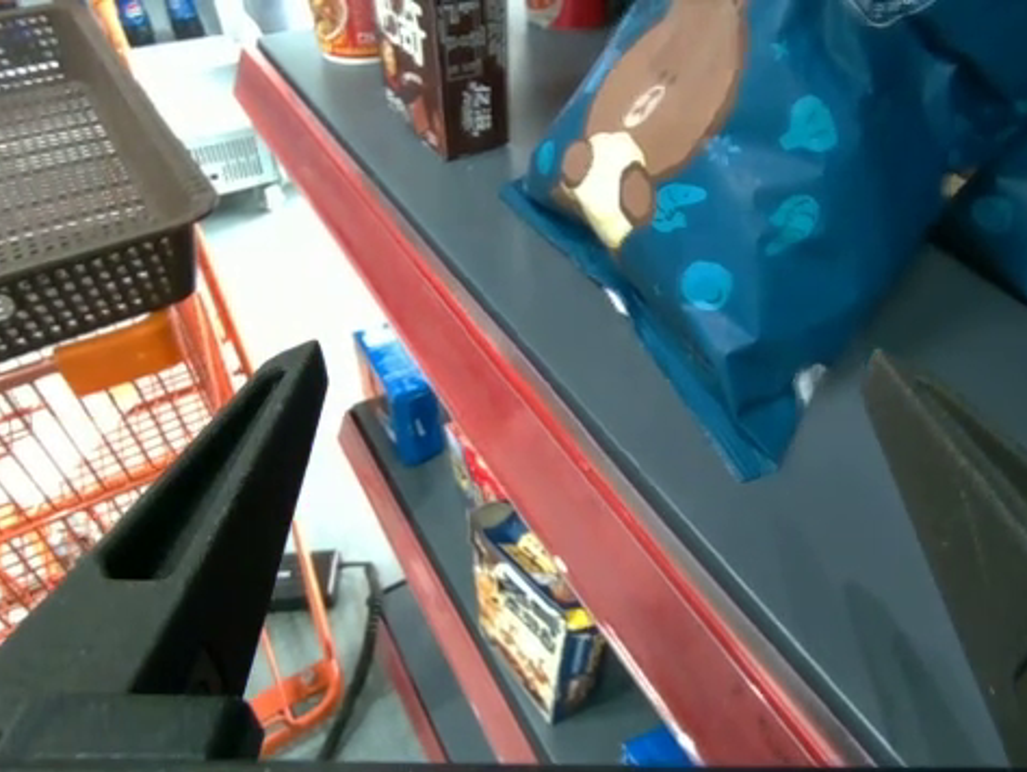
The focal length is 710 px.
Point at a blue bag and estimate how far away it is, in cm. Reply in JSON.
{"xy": [761, 122], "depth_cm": 24.2}
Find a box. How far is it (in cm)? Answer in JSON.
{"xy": [445, 50], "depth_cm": 37.5}
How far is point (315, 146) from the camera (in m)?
0.44
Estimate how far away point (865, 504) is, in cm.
24.2
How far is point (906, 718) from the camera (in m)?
0.19
